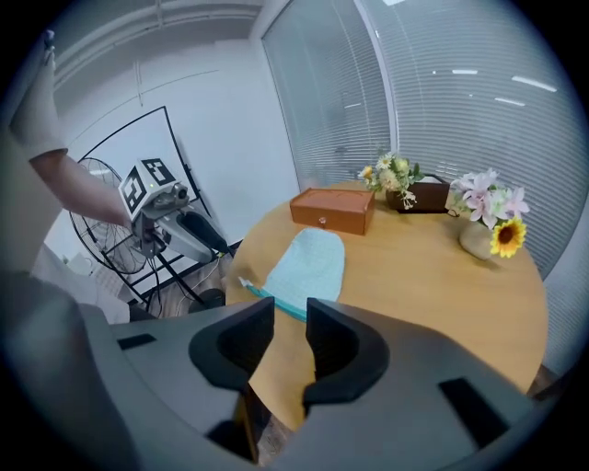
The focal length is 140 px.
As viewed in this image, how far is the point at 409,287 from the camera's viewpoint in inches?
8.08

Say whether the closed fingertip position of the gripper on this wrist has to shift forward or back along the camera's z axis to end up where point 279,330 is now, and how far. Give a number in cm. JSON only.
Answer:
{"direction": "forward", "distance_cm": 10.2}

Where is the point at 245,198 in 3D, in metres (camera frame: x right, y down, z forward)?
(-0.582, -0.415, 1.604)

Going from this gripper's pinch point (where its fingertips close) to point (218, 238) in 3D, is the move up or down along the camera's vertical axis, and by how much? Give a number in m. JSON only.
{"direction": "up", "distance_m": 0.042}

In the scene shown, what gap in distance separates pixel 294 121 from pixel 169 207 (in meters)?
1.503

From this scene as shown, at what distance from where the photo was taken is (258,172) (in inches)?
61.10

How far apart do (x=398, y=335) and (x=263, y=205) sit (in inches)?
71.20

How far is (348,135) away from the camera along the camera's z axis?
33.57 inches

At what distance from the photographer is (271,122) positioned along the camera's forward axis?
4.480 feet

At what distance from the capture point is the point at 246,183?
1.540 meters

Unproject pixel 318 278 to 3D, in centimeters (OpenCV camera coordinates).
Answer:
(4.8, 8.7, 25.6)

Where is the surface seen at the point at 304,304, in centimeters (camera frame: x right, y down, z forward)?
(1.8, 12.5, 22.4)

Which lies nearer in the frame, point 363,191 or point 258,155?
point 363,191

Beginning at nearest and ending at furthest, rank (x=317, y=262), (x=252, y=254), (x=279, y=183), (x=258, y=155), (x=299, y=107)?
(x=317, y=262), (x=252, y=254), (x=299, y=107), (x=258, y=155), (x=279, y=183)

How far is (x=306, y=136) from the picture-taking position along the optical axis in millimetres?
1199

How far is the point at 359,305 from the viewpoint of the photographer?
211mm

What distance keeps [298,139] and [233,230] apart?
1313 millimetres

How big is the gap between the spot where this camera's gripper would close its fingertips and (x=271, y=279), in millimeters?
186

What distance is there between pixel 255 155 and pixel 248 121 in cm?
40.0

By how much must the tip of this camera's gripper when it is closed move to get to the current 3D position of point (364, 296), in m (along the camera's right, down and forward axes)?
(0.135, 0.062, 0.115)

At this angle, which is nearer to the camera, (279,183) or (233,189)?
(233,189)

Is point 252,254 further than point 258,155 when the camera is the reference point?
No

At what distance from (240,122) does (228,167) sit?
0.525m

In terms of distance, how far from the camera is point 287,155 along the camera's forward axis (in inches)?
62.84

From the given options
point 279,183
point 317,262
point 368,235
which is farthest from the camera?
point 279,183

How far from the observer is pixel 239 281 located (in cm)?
31.8

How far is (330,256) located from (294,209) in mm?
236
